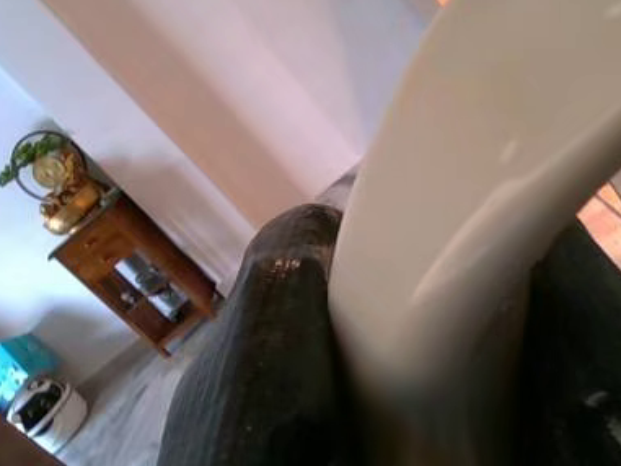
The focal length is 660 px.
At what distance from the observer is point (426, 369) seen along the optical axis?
0.059 metres

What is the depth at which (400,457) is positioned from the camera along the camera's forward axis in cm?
6.8

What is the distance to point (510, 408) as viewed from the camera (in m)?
0.067

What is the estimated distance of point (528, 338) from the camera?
0.216 ft

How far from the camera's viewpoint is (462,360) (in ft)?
0.192

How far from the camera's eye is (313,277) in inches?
2.77

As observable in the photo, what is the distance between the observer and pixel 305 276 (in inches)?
2.75

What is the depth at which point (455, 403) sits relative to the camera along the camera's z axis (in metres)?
0.062

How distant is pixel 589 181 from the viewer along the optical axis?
0.058 m
